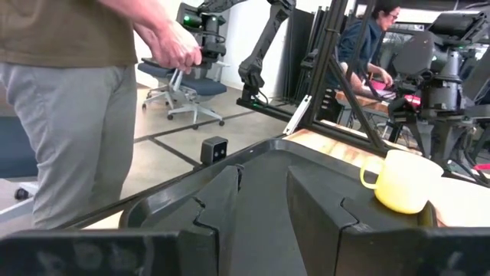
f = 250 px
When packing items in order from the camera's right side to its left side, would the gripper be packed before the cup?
No.
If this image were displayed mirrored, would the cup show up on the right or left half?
Left.
